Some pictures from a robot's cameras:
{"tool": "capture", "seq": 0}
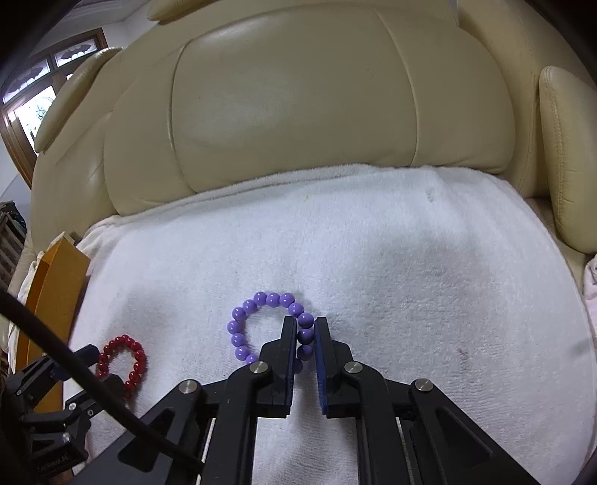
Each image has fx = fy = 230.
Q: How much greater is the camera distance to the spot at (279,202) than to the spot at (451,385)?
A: 12.6 centimetres.
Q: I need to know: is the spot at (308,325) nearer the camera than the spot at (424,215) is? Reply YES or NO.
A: YES.
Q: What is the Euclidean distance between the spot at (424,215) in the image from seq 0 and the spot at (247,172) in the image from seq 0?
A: 18.8 centimetres.
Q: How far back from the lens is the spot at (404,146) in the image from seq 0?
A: 20.7 centimetres.
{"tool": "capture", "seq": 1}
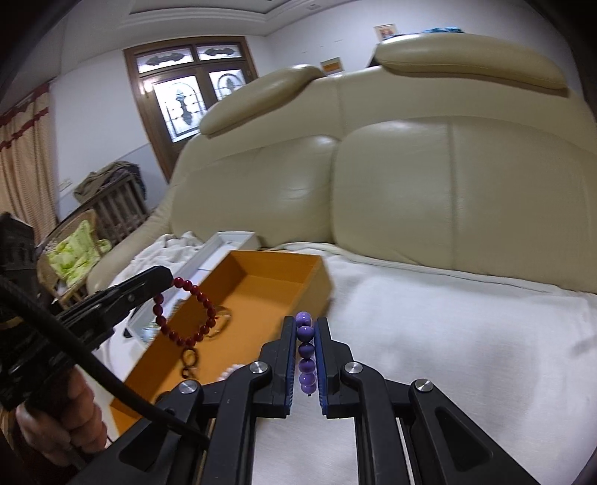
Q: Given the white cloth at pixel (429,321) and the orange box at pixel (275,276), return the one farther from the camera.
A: The orange box.
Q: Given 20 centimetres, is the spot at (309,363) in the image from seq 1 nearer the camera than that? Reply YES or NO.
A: YES.
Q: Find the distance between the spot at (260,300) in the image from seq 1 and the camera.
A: 36.9 centimetres.
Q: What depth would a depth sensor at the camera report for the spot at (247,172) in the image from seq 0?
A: 23.9 centimetres.
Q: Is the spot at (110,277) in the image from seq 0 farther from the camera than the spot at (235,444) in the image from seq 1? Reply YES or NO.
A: YES.
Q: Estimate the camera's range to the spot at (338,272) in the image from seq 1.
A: 38.4 centimetres.
